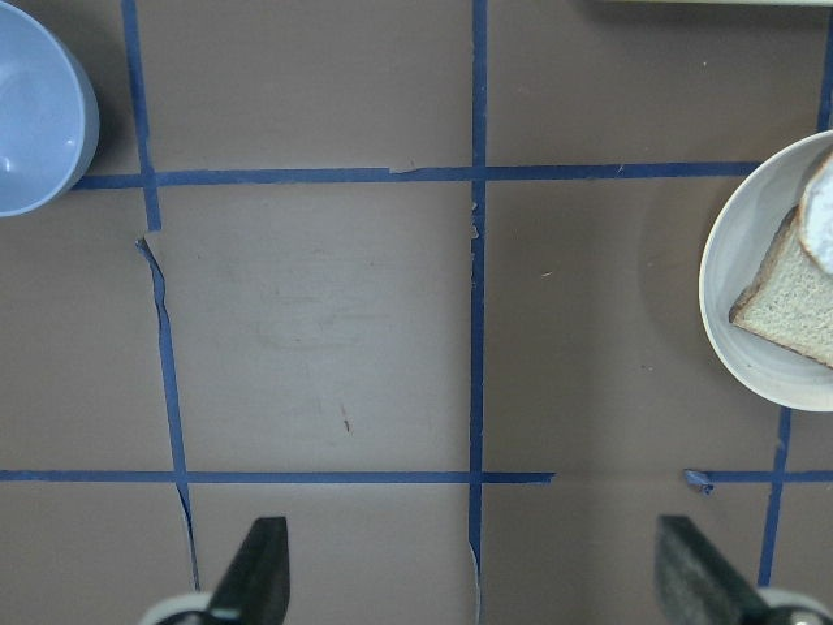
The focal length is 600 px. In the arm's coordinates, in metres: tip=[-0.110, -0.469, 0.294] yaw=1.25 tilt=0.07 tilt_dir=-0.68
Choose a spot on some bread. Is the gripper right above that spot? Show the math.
Bread: at (785, 306)
Where the gripper would land: (448, 317)
Gap right in the picture ≈ 0.239 m
Gap up in the picture ≈ 0.009 m
Picture right, in the arm's axes = (cos(yaw), sin(yaw)) = (cos(1.25), sin(1.25)) = (0.315, 0.949)
Picture up, in the arm's axes = (-sin(yaw), cos(yaw)) = (-0.949, 0.315)
Move = gap right × picture right + gap up × picture up = 0.239 × (0.315, 0.949) + 0.009 × (-0.949, 0.315) = (0.067, 0.230) m
Target = tip + move = (-0.110, -0.469) + (0.067, 0.230) = (-0.043, -0.239) m
Distance to move = √(0.067² + 0.230²) = 0.240 m
Lined up (within 0.02 m)? 0.240 ≥ 0.02, so no
